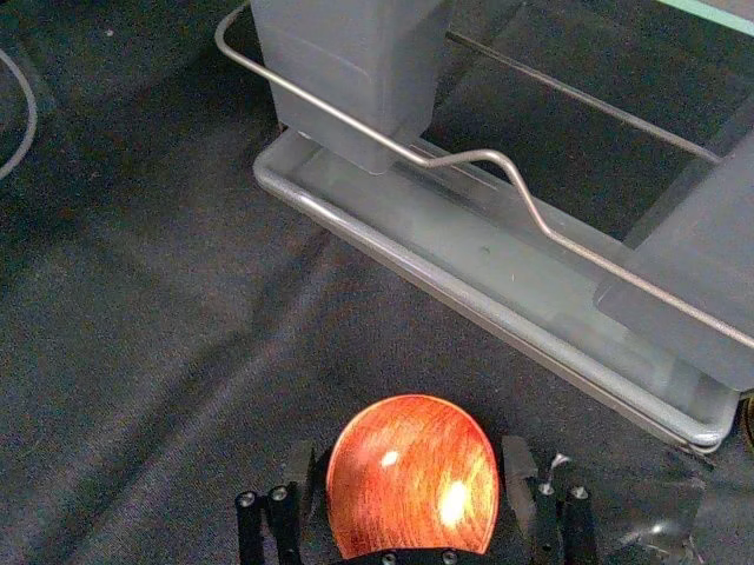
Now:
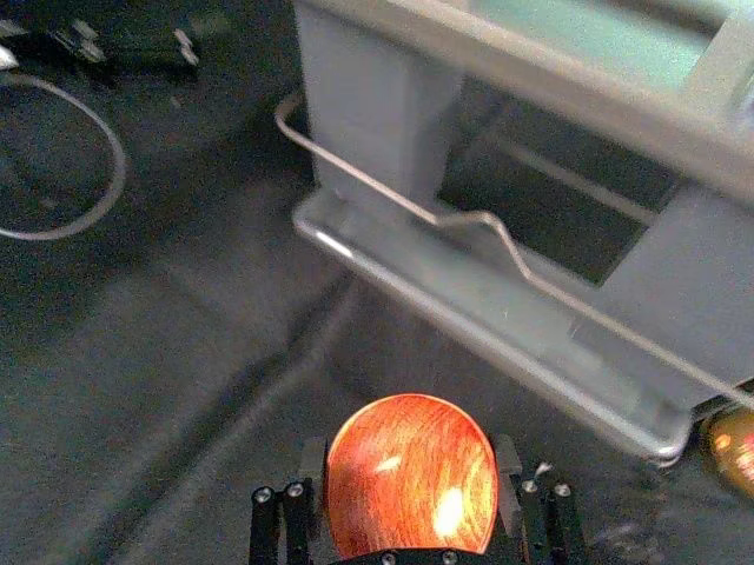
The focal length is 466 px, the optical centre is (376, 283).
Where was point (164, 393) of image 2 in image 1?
[103, 386]
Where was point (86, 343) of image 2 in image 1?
[6, 328]
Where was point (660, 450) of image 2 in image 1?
[697, 435]
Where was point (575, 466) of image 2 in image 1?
[596, 456]
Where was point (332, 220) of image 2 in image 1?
[302, 170]
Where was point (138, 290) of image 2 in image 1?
[69, 261]
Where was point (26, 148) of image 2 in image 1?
out of view
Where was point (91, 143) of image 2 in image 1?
[5, 82]
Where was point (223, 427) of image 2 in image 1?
[175, 425]
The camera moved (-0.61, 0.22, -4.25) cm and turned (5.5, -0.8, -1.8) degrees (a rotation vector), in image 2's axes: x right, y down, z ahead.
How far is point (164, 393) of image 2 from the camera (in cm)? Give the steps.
Match in image 1: (103, 386)
Lens distortion: small
Without the rotation = (103, 386) rotated by (-5.5, 0.8, 1.8) degrees = (101, 424)
Disparity in x = 101 - 164 = -63 px
Pixels from centre = 101 - 376 = -275 px
Depth = (focal length × move right - pixels from centre × move ahead) / disparity = (466 × (-0.61) - (-275) × (-4.25)) / (-63) = (-284.26 - 1168.75) / (-63) = -1453.01 / (-63) = 23.1 cm
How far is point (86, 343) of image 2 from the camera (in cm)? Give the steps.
Match in image 1: (6, 328)
Lens distortion: small
Without the rotation = (6, 328) rotated by (-5.5, 0.8, 1.8) degrees = (10, 361)
Disparity in x = 10 - 86 = -76 px
Pixels from centre = 10 - 376 = -366 px
Depth = (focal length × move right - pixels from centre × move ahead) / disparity = (466 × (-0.61) - (-366) × (-4.25)) / (-76) = (-284.26 - 1555.5) / (-76) = -1839.76 / (-76) = 24.2 cm
